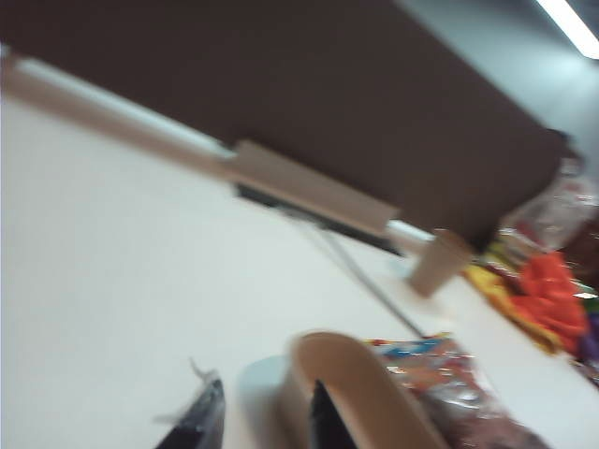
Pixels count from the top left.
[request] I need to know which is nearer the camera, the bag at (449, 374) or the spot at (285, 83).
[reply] The bag at (449, 374).
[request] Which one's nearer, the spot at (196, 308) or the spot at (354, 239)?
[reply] The spot at (196, 308).
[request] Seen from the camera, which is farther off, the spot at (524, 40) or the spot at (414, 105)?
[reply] The spot at (524, 40).
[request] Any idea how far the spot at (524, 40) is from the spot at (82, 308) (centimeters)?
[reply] 401.6cm.
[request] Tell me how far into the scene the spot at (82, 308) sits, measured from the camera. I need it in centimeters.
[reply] 31.3cm.
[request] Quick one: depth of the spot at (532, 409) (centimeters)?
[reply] 57.6cm.
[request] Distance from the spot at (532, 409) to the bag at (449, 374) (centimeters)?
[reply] 29.7cm.
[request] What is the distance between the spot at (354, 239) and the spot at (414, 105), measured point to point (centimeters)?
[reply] 25.8cm.
